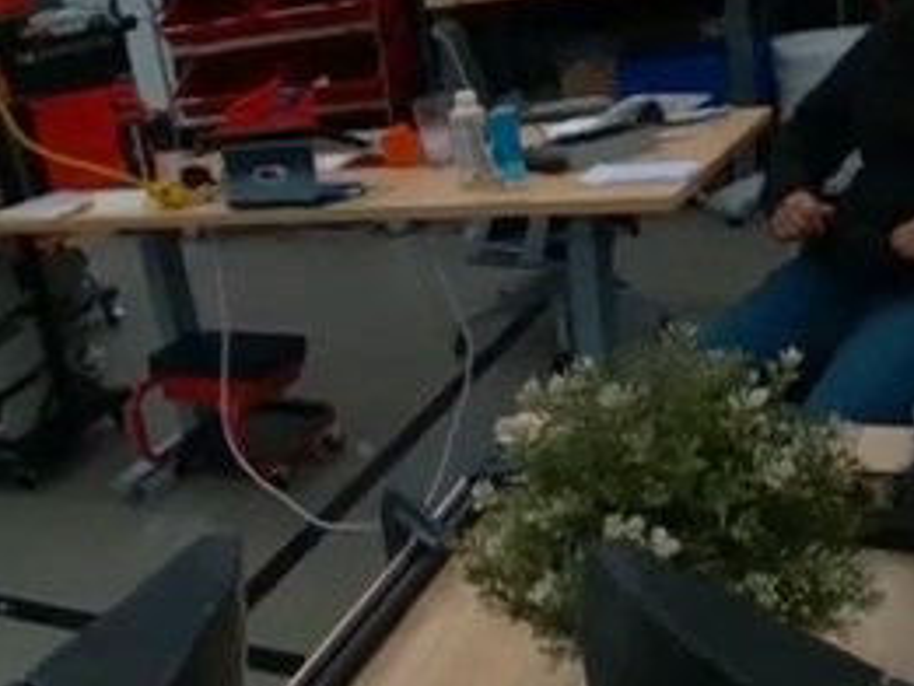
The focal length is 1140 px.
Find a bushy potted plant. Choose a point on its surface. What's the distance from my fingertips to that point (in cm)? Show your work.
Where the fingertips would meet: pixel (417, 601), depth: about 11.0 cm
Bushy potted plant: pixel (667, 456), depth: about 50.9 cm
Ahead = object depth - fingertip depth = 50.9 - 11.0 = 39.9 cm
Right of the fingertips: about 14.9 cm
Down from the fingertips: about 0.5 cm
Straight-line distance = sqrt(ahead^2 + right^2 + down^2) = sqrt(39.9^2 + 14.9^2 + 0.5^2) = 42.6 cm
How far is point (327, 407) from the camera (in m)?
3.424
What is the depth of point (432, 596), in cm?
80.1
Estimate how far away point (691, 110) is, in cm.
257.5
